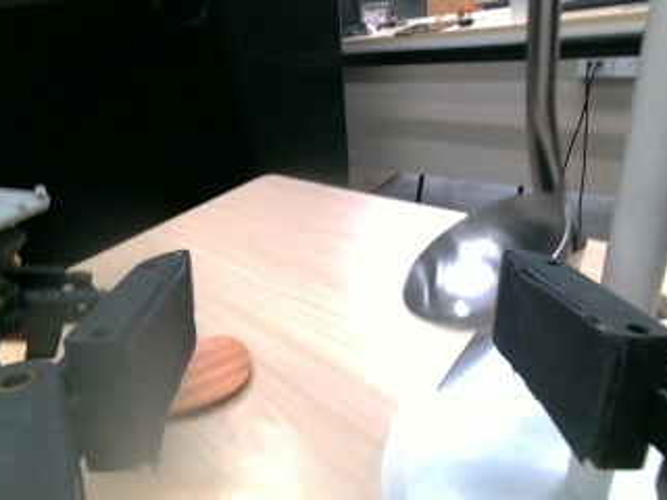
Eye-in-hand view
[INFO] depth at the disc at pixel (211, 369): 35.2 cm
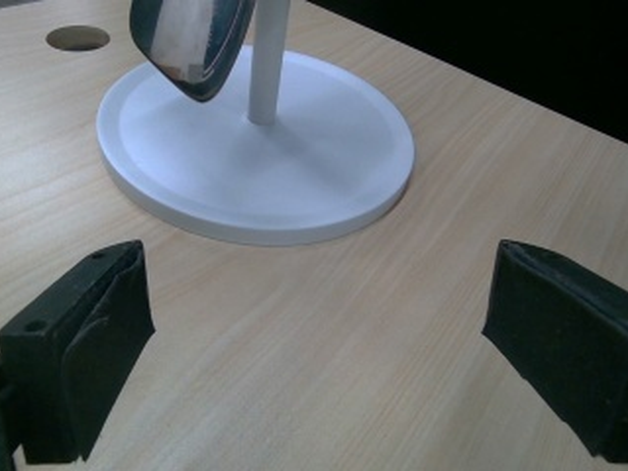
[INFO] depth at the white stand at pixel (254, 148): 26.1 cm
